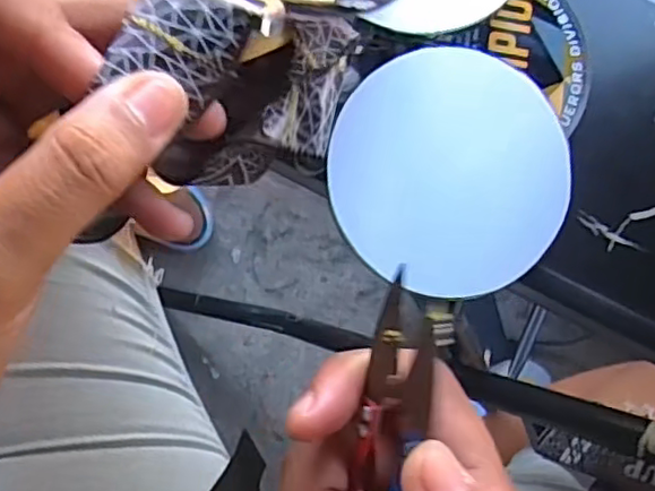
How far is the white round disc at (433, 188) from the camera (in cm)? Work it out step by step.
Edges: (448, 46), (448, 300)
Actual size ≈ 7.5 cm
Apparent size = 300 − 46 = 254 px
Focal length ≈ 700 px
Depth = focal length × actual size / apparent size = 700 × 7.5 / 254 = 20.7 cm
